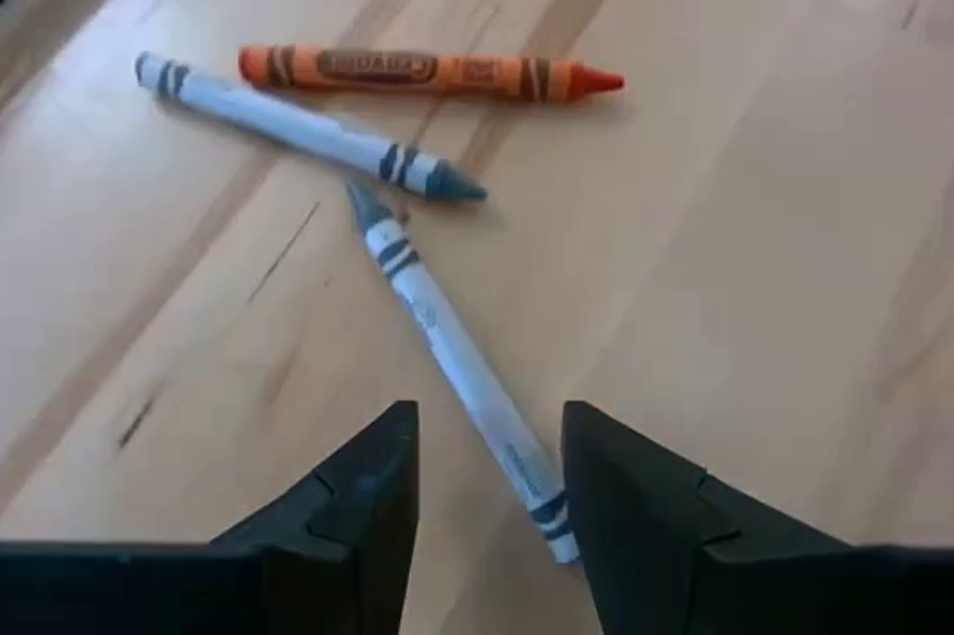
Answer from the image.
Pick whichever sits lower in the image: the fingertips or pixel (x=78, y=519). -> Pixel (x=78, y=519).
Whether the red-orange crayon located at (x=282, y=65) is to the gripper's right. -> No.
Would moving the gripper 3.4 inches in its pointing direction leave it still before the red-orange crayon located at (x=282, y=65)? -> No.
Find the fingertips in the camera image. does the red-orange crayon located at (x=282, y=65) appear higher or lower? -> Higher.
